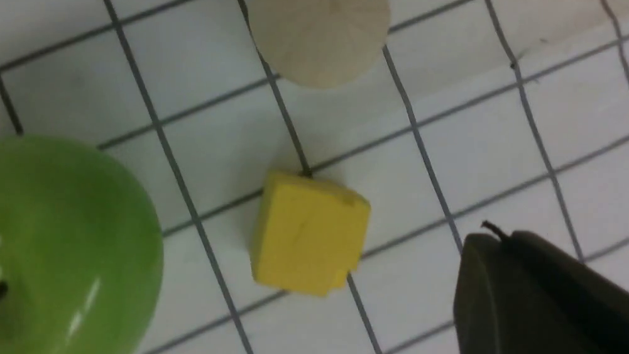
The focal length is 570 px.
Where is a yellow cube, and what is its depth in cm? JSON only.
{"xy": [314, 213], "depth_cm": 19.8}
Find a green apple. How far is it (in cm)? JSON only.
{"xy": [21, 260], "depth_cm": 15.4}
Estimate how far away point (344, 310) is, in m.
0.232
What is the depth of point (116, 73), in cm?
22.1
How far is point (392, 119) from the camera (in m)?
0.234
